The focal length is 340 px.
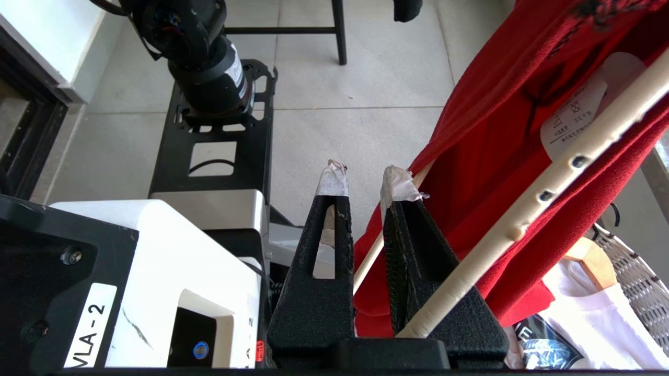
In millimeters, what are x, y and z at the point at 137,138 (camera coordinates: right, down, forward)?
(-652, -163, 1098)

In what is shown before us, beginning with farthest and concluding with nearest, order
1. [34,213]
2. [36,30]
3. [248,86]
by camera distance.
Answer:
[36,30]
[248,86]
[34,213]

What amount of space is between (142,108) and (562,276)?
1.272 m

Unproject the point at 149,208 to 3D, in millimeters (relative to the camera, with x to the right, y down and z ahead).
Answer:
(-98, 11, 176)

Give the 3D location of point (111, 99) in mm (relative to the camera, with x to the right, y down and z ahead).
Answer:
(-797, -312, 1183)

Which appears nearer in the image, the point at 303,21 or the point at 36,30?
the point at 36,30

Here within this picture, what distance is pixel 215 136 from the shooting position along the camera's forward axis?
1.546 ft

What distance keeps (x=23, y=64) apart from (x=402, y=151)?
1197 millimetres

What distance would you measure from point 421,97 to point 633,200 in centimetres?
63.7

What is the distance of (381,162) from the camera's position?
102.4cm

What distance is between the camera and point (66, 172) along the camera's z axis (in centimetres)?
104.2

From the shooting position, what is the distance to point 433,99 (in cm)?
112.5

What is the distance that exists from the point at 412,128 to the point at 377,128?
4.35 inches

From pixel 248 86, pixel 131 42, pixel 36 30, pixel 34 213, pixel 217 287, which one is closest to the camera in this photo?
pixel 34 213

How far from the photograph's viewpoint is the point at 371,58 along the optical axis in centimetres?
122.9

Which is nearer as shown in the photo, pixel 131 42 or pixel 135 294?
pixel 135 294

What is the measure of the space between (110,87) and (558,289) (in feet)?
4.758

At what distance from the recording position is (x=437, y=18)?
132.1 cm

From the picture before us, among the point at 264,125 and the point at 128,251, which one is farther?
the point at 264,125

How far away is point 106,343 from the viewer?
0.141 metres

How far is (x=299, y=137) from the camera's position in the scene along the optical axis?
1.073m

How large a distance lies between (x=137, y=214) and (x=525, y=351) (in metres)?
0.496

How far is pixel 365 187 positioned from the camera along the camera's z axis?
3.209 ft
